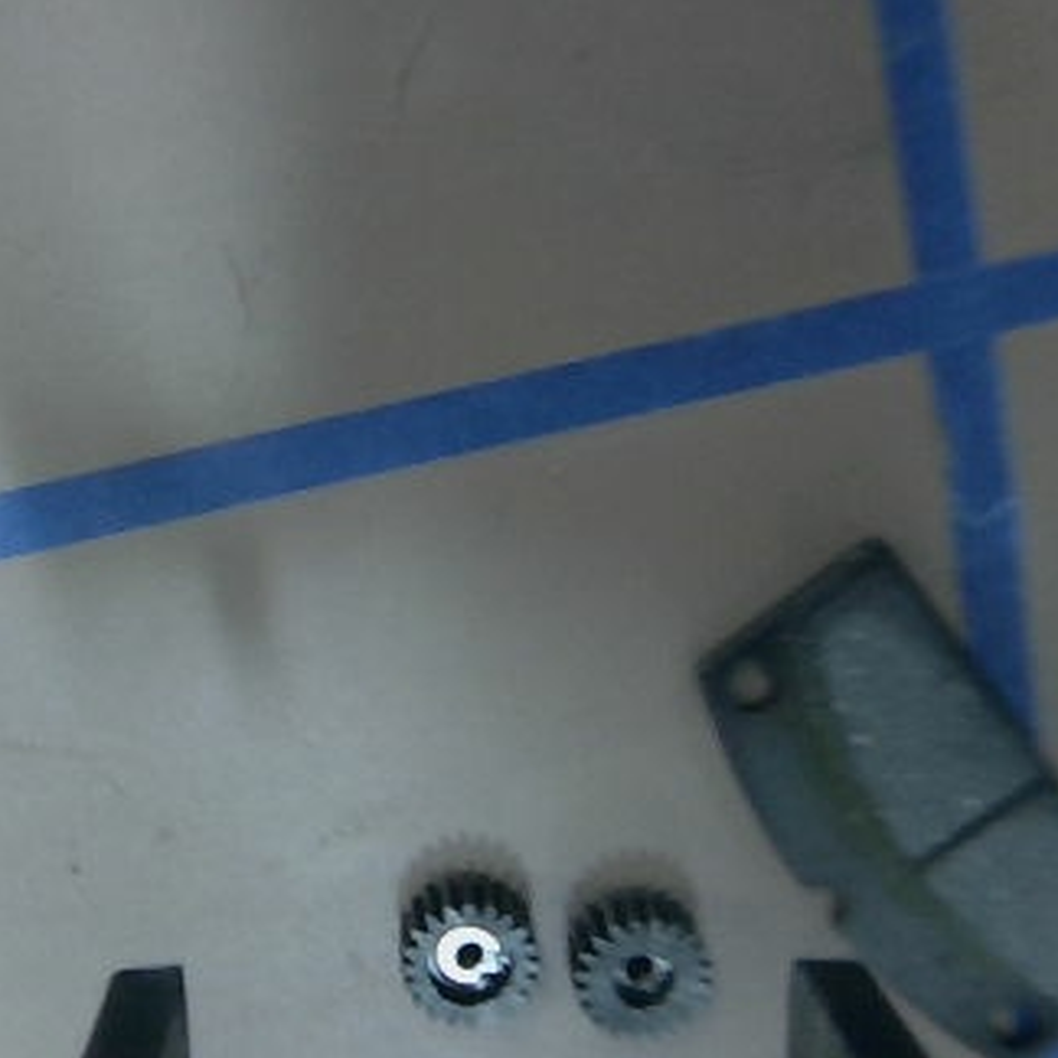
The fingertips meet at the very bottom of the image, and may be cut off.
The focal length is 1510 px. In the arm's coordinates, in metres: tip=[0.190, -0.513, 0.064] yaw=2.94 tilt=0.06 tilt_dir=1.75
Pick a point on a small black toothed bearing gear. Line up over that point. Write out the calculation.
Small black toothed bearing gear: pixel (471, 958)
Spot straight below the gripper: (441, 784)
Error right in the image: about 0.004 m
Error up in the image: about -0.030 m
Image right, in the arm's axes = (cos(yaw), sin(yaw)) = (cos(2.94), sin(2.94)) = (-0.980, 0.200)
Image up, in the arm's axes = (-sin(yaw), cos(yaw)) = (-0.200, -0.980)
Move = error right * image right + error up * image up = 0.004 * (-0.980, 0.200) + (-0.030) * (-0.200, -0.980) = (0.002, 0.030) m
Target = tip + move = (0.190, -0.513) + (0.002, 0.030) = (0.192, -0.483) m
Length of the move = sqrt(0.002^2 + 0.030^2) = 0.030 m
Lined up before moving (within 0.02 m)? 0.030 >= 0.02, so no
